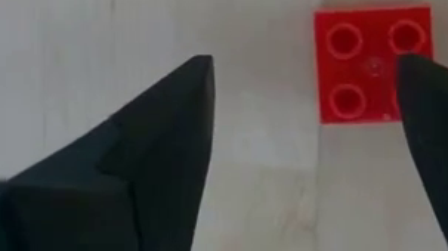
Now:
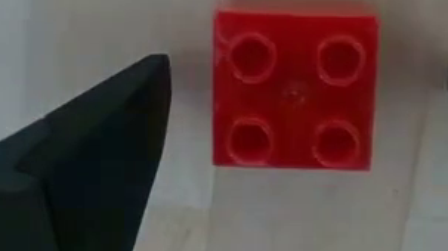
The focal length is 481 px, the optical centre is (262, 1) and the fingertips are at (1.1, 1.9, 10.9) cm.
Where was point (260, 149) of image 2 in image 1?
[356, 107]
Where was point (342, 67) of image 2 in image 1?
[408, 42]
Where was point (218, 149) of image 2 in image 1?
[323, 110]
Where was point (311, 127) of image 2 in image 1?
[390, 88]
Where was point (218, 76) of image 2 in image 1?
[320, 56]
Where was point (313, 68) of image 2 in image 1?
[388, 45]
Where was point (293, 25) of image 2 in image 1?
[370, 16]
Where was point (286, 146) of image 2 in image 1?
[373, 104]
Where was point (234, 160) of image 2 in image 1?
[337, 116]
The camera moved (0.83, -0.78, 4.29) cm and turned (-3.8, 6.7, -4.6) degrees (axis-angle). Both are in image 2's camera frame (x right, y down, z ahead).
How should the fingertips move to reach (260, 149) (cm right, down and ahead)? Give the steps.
Match in image 1: (356, 107)
Lens distortion: small
Corrected for the turn = (356, 107) rotated by (3.8, -6.7, 4.6) degrees = (291, 77)
Shift in y = 77 − 149 = -72 px
Pixels from centre = 77 − 1 = 76 px
Depth = (focal length × move down − pixels from centre × move ahead) ÷ shift = (481 × (-0.78) − 76 × 4.29) ÷ (-72) = (-375.18 − 326.04) ÷ (-72) = -701.22 ÷ (-72) = 9.7 cm
Right of the camera = (x − centre x) × depth ÷ focal length = (260 − 262) × 9.7 ÷ 481 = 0.0 cm
Down from the camera = (y − centre y) × depth ÷ focal length = (149 − 1) × 9.7 ÷ 481 = 3.0 cm
From the fingertips = (right, down, depth) − fingertips = (0.0, 3.0, 9.7) − (1.1, 1.9, 10.9) = (-1.1, 1.1, -1.2) cm
Between the fingers? yes
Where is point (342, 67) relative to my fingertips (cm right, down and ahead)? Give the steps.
Match in image 1: (408, 42)
Lens distortion: small
Corrected for the turn = (408, 42) rotated by (3.8, -6.7, 4.6) degrees = (346, 18)
Shift in y = 18 − 67 = -49 px
Pixels from centre = 18 − 1 = 17 px
Depth = (focal length × move down − pixels from centre × move ahead) ÷ shift = (481 × (-0.78) − 17 × 4.29) ÷ (-49) = (-375.18 − 72.93) ÷ (-49) = -448.11 ÷ (-49) = 9.1 cm
Right of the camera = (x − centre x) × depth ÷ focal length = (342 − 262) × 9.1 ÷ 481 = 1.5 cm
Down from the camera = (y − centre y) × depth ÷ focal length = (67 − 1) × 9.1 ÷ 481 = 1.2 cm
From the fingertips = (right, down, depth) − fingertips = (1.5, 1.2, 9.1) − (1.1, 1.9, 10.9) = (0.4, -0.7, -1.8) cm
Between the fingers? maybe
